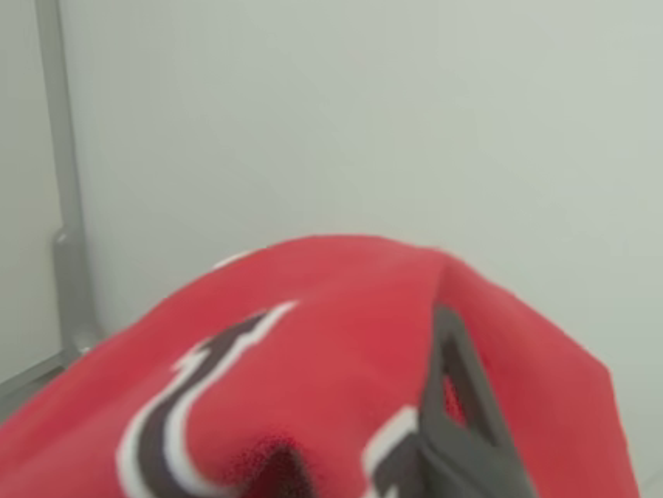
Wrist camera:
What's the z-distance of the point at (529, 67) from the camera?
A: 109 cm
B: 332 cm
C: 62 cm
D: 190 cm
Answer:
C: 62 cm
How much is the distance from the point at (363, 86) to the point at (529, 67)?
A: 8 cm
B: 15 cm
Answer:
B: 15 cm
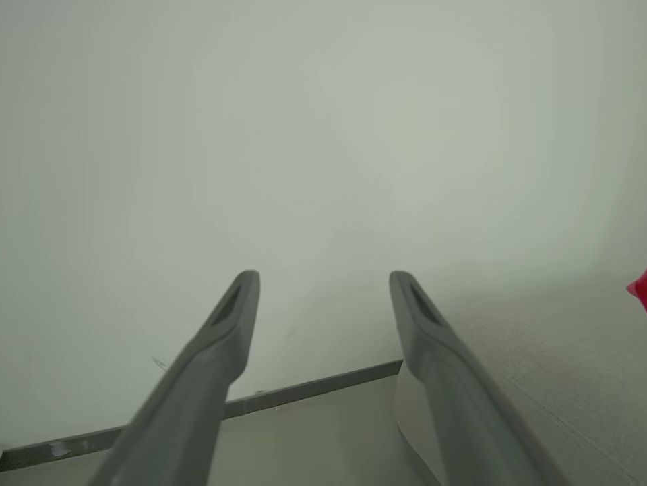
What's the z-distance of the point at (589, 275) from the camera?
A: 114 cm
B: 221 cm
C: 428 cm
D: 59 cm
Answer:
A: 114 cm
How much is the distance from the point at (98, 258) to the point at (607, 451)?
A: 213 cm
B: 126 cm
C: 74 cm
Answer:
C: 74 cm
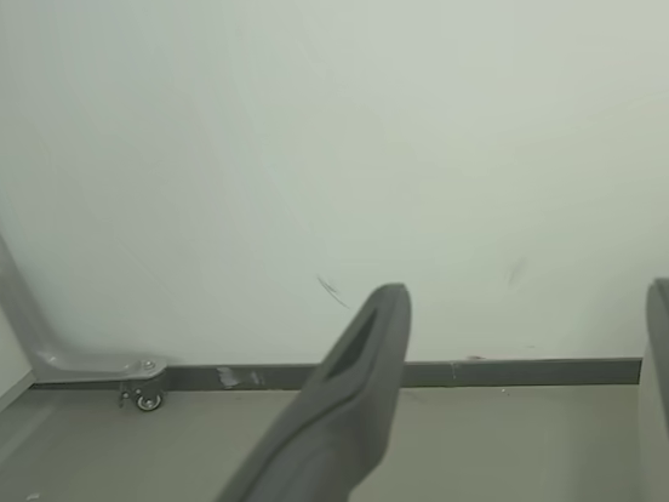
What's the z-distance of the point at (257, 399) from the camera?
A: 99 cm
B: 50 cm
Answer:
A: 99 cm
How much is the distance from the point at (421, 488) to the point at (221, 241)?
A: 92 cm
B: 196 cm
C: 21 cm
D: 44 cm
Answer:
D: 44 cm
